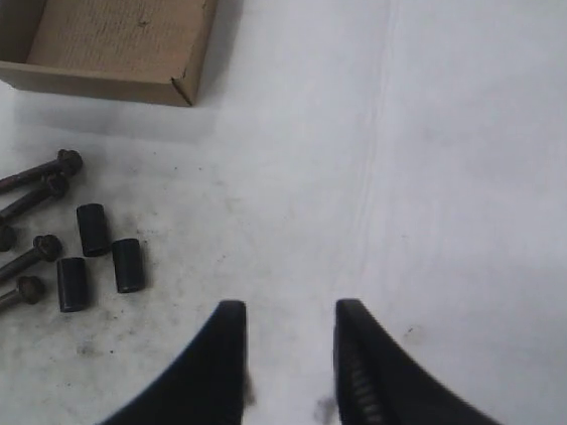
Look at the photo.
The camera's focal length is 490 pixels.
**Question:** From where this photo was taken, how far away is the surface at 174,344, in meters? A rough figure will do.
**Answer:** It's roughly 0.33 meters from the lens.

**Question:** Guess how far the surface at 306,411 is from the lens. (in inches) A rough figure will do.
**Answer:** About 12 inches.

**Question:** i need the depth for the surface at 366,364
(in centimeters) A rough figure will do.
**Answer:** 9 centimeters from the camera.

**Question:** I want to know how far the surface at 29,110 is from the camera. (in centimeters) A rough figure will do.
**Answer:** I'd estimate 39 centimeters.

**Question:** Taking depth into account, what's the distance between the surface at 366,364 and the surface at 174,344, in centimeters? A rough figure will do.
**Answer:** My estimate is 26 centimeters.

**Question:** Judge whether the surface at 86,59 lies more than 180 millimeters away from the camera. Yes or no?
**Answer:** yes

